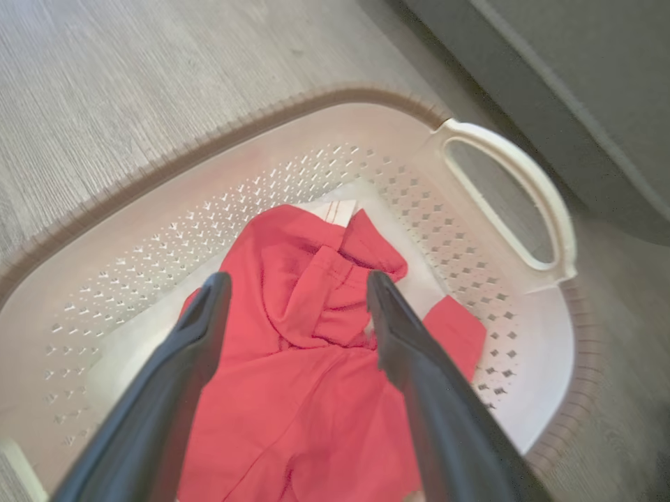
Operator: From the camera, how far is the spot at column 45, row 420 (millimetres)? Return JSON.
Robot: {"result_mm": 160}
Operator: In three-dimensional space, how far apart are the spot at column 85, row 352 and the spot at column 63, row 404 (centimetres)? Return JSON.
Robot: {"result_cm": 3.3}
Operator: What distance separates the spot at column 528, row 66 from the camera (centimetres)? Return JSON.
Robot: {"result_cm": 29.1}
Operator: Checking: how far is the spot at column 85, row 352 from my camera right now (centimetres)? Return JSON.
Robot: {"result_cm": 19.9}
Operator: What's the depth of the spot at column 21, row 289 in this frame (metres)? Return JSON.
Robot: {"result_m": 0.144}
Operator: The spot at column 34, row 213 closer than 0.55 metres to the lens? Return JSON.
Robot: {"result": true}
